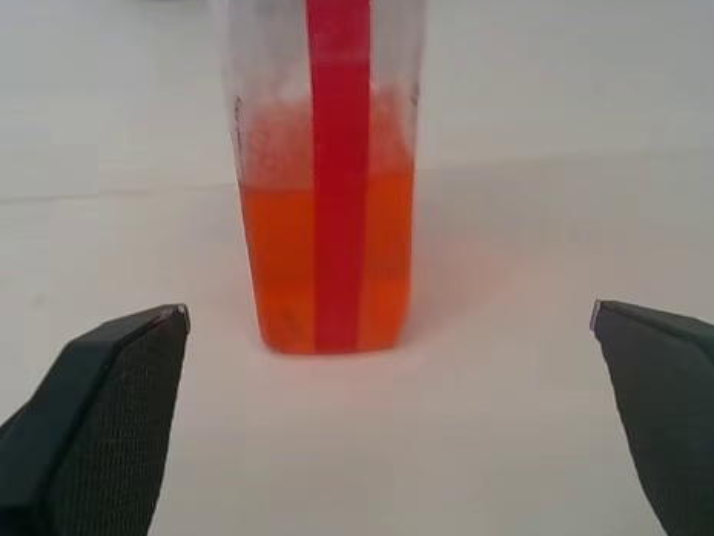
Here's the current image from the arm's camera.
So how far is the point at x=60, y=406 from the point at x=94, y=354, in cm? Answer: Best guess: 1.0 centimeters.
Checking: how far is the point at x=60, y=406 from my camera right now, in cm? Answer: It's roughly 6.6 centimeters from the lens.
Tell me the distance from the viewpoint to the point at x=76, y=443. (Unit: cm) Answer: Close to 6.2 centimeters.
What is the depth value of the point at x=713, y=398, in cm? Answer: I'd estimate 7.2 centimeters.
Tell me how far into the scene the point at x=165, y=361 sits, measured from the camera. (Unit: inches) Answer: Roughly 3.6 inches from the viewpoint.
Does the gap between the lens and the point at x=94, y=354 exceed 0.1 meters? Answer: no
